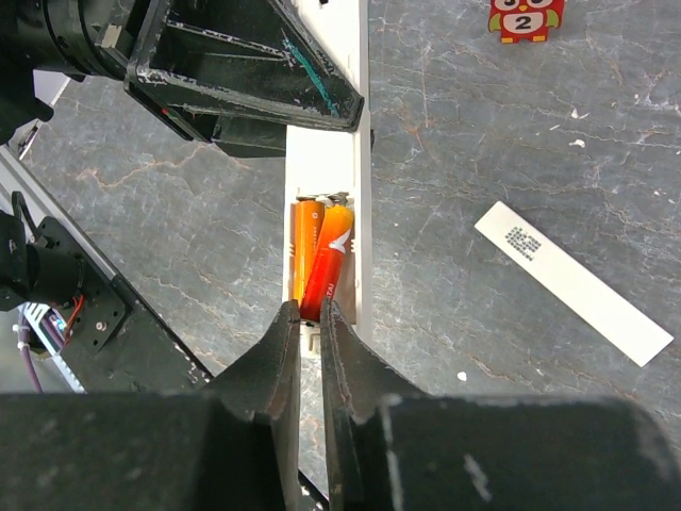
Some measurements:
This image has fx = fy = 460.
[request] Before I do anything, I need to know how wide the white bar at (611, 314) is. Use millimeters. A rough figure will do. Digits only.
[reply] 29
